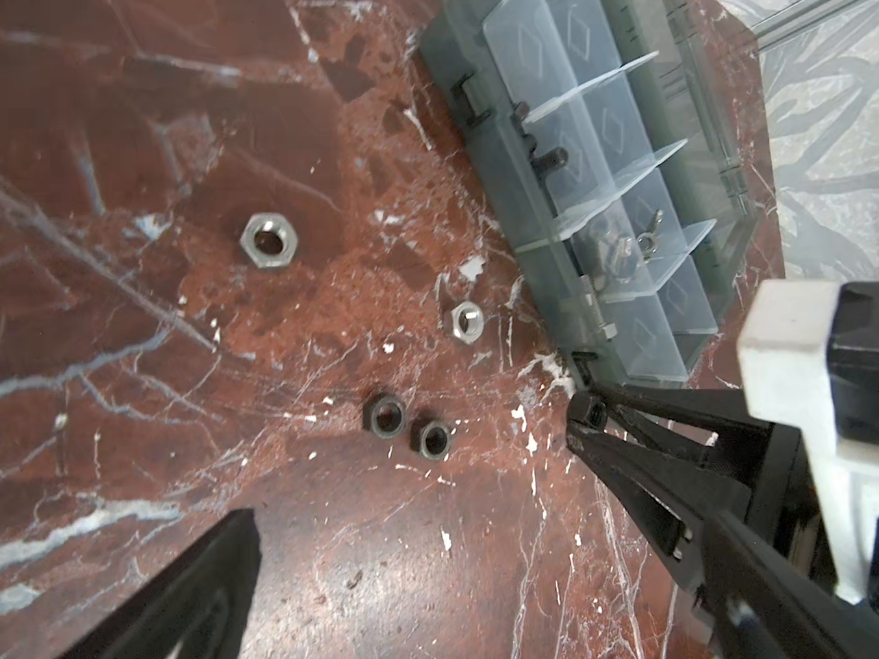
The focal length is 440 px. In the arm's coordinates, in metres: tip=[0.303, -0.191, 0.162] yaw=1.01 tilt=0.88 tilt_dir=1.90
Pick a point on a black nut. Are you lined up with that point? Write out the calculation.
Black nut: at (384, 410)
Going straight down, the gripper lands at: (287, 449)
Offset right in the image: about 0.050 m
Offset up in the image: about 0.015 m
Image right, in the arm's axes = (cos(yaw), sin(yaw)) = (cos(1.01), sin(1.01)) = (0.532, 0.847)
Image up, in the arm's axes = (-sin(yaw), cos(yaw)) = (-0.847, 0.532)
Move = offset right * image right + offset up * image up = 0.050 * (0.532, 0.847) + 0.015 * (-0.847, 0.532) = (0.014, 0.050) m
Goal = tip + move = (0.303, -0.191) + (0.014, 0.050) = (0.317, -0.141) m
Distance to move = sqrt(0.014^2 + 0.050^2) = 0.052 m
Lined up (within 0.02 m)? 0.052 >= 0.02, so no
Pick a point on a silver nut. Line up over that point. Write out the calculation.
Silver nut: at (267, 239)
Going straight down, the gripper lands at: (287, 449)
Offset right in the image: about -0.017 m
Offset up in the image: about 0.095 m
Image right, in the arm's axes = (cos(yaw), sin(yaw)) = (cos(1.01), sin(1.01)) = (0.532, 0.847)
Image up, in the arm's axes = (-sin(yaw), cos(yaw)) = (-0.847, 0.532)
Move = offset right * image right + offset up * image up = -0.017 * (0.532, 0.847) + 0.095 * (-0.847, 0.532) = (-0.090, 0.036) m
Goal = tip + move = (0.303, -0.191) + (-0.090, 0.036) = (0.213, -0.155) m
Distance to move = sqrt((-0.090)^2 + 0.036^2) = 0.097 m
Lined up before the move (within 0.02 m)? 0.097 >= 0.02, so no
